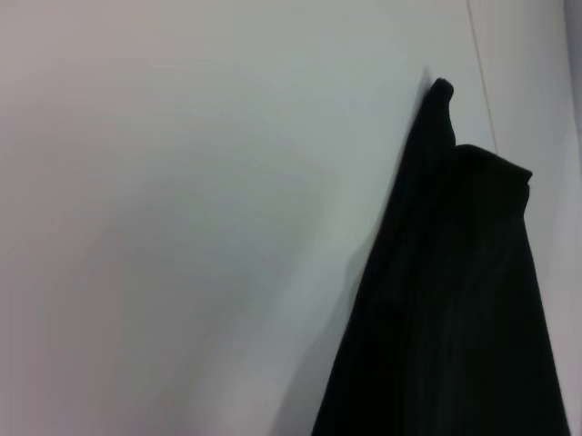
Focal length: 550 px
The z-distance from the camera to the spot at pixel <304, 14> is 19.0 centimeters.
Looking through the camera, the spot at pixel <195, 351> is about 13.8 centimeters away.
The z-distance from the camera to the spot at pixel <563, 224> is 80.5 centimeters.
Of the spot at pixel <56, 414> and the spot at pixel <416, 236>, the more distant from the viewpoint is the spot at pixel <416, 236>.
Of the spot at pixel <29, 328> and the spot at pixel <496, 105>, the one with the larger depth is the spot at pixel <496, 105>.
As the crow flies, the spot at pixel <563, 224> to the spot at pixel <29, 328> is 83.4 centimeters.
